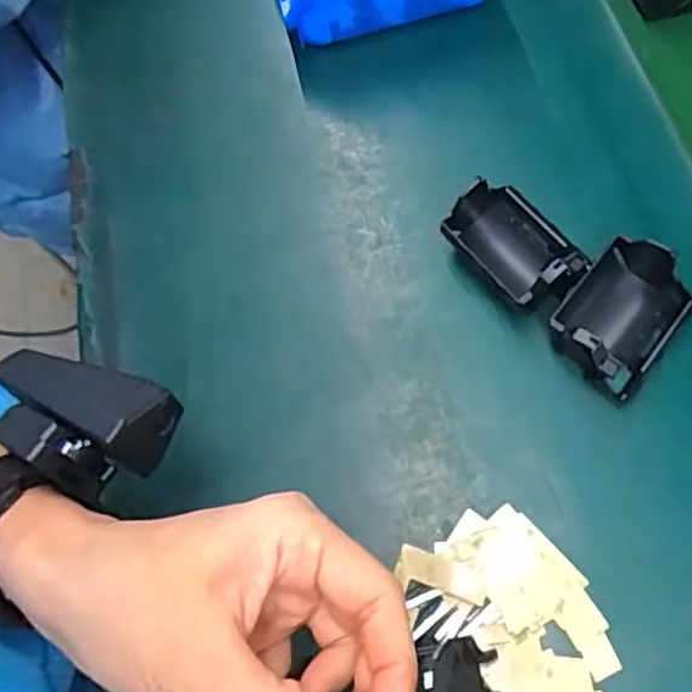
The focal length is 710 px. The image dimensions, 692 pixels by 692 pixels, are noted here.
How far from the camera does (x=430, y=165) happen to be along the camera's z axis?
1.352 feet

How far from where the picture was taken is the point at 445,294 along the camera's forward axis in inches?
15.09

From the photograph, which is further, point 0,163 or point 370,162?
point 0,163

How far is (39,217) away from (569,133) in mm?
538

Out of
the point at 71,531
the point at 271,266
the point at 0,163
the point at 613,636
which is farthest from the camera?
the point at 0,163

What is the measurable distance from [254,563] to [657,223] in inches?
10.96

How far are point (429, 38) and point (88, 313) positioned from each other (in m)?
0.27

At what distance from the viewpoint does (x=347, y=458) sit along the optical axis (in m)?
0.36

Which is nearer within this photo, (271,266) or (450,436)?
(450,436)

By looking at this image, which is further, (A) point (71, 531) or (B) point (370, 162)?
(B) point (370, 162)

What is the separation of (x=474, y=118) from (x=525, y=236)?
0.294 feet

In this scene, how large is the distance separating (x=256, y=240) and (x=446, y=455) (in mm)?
164

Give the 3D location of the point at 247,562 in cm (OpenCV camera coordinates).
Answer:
(-2.9, 6.6, 23.9)

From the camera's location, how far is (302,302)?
39.6 cm

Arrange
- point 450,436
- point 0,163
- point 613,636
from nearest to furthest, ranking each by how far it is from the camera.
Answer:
point 613,636 → point 450,436 → point 0,163

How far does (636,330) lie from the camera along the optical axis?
35.0 cm

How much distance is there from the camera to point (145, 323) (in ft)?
1.31

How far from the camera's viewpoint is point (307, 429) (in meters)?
0.37

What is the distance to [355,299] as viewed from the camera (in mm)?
390

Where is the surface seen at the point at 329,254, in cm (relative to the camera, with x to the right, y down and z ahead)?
(-0.7, -5.4, 40.1)

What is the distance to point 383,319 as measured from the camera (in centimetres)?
38.2

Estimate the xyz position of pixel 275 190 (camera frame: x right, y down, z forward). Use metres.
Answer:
(-0.039, -0.095, 0.423)

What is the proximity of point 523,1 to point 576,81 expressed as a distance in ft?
0.25
